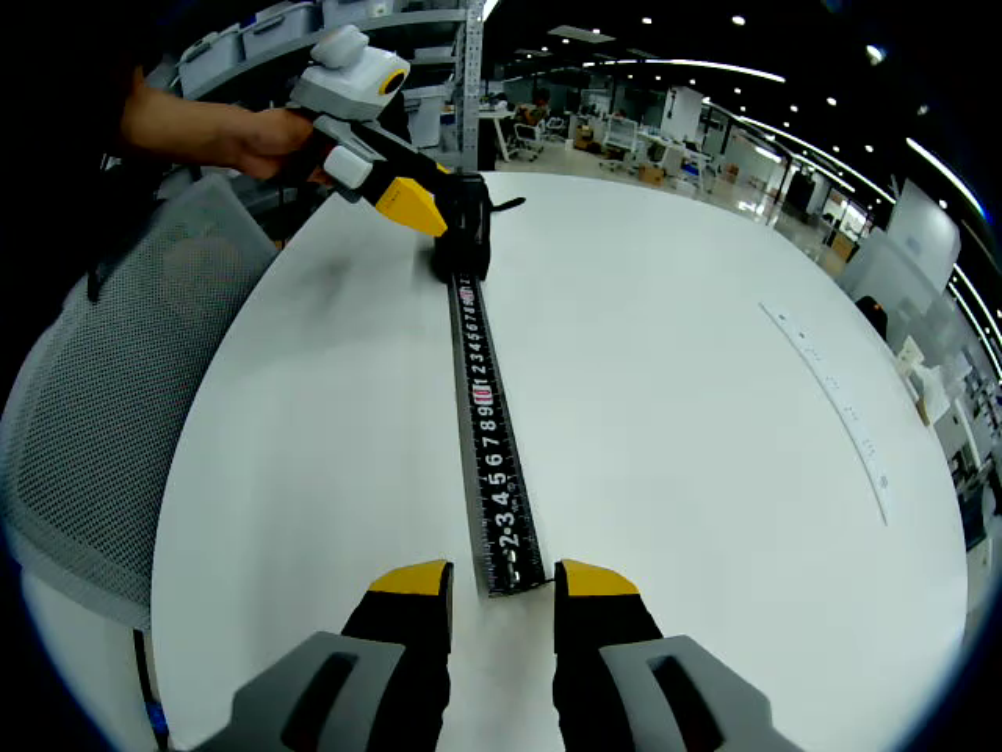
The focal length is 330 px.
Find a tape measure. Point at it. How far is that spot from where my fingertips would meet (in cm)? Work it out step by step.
Where the fingertips would meet: pixel (515, 551), depth ~ 12.5 cm
Tape measure: pixel (509, 544), depth ~ 12.9 cm
Forward = object depth - fingertip depth = 12.9 - 12.5 = 0.4 cm
Right of the fingertips ~ -0.3 cm
Down from the fingertips ~ -0.2 cm
Straight-line distance = sqrt(forward**2 + right**2 + down**2) = sqrt(0.4**2 + (-0.3)**2 + (-0.2)**2) = 0.5 cm
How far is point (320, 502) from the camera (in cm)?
14.4
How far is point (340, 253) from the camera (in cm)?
30.4
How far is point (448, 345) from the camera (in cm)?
21.7
